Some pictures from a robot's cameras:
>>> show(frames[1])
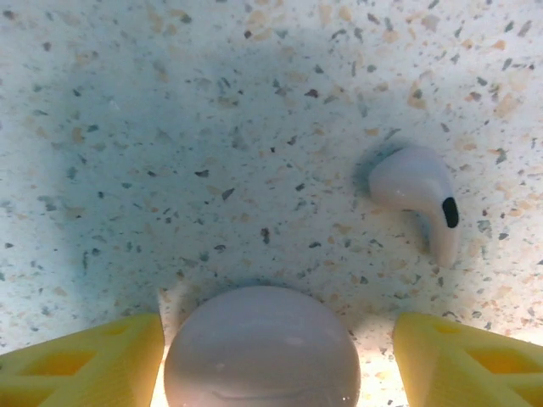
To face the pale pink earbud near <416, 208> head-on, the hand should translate 3.0 cm right and 4.0 cm up.
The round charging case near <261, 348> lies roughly 2.1 cm from the fingertips.
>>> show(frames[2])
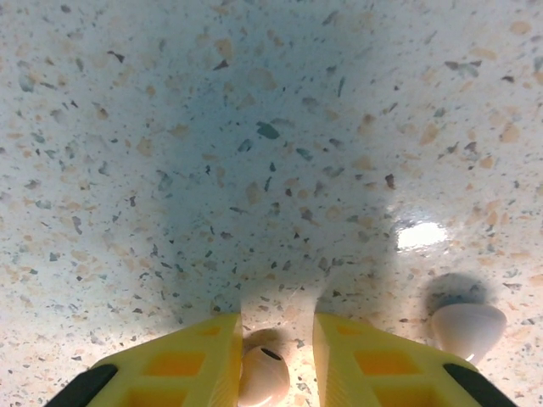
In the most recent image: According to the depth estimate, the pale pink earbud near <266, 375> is 9.0 cm from the camera.
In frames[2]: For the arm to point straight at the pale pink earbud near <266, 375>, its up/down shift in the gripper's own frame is 0.9 cm down.
